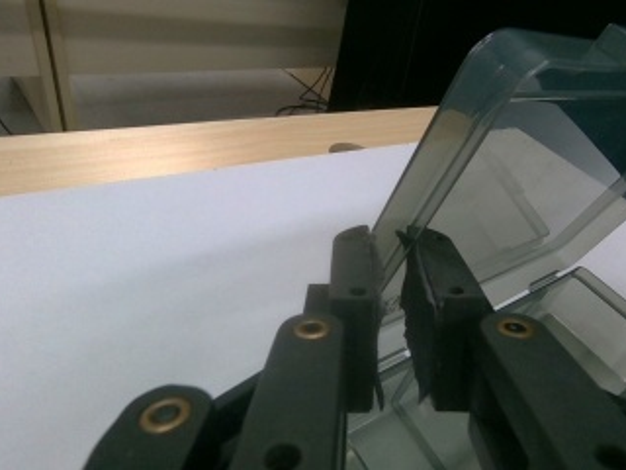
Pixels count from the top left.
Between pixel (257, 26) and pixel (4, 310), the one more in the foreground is pixel (4, 310).
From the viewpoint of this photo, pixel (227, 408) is 6 cm away.
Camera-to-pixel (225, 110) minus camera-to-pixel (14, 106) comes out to 45 cm.
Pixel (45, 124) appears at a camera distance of 136 cm.
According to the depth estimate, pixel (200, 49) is 146 cm from the camera.
